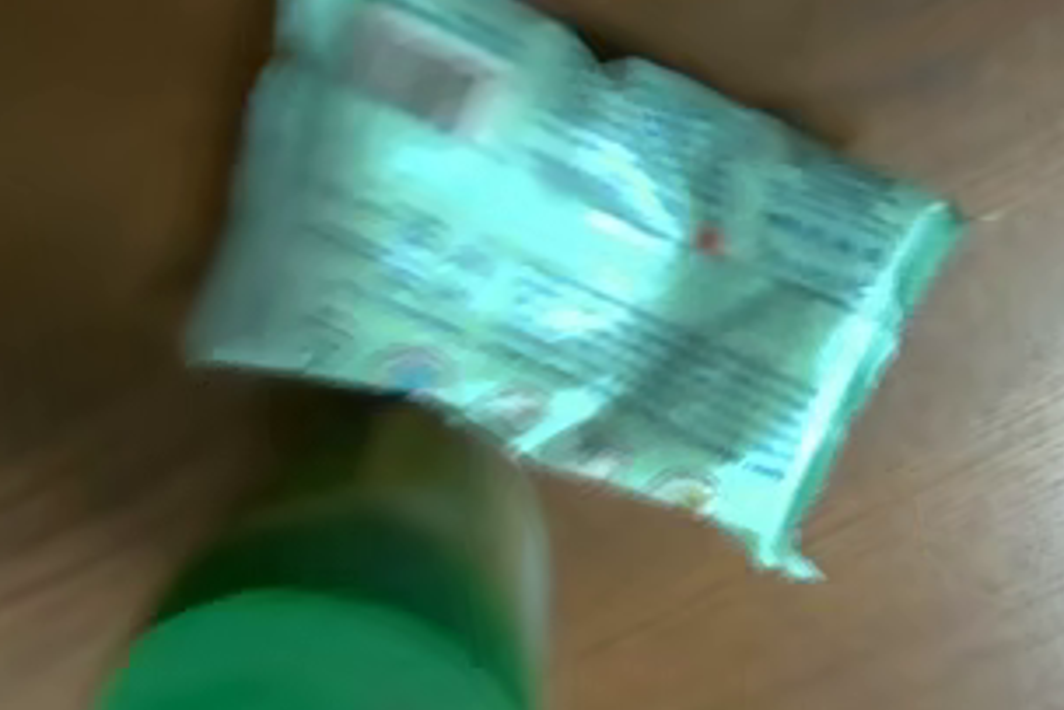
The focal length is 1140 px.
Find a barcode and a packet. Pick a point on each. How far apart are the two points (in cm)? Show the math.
Barcode: at (418, 71), depth ≈ 19.3 cm
Packet: at (551, 246), depth ≈ 19.6 cm
Offset in the image plane ≈ 3.7 cm
Depth offset = 19.6 - 19.3 = 0.3 cm
Distance = sqrt(offset in the image plane^2 + depth offset^2) = sqrt(3.7^2 + 0.3^2) = 3.7 cm
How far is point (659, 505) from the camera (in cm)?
24.2
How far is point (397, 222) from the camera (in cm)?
19.3
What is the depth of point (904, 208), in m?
0.198
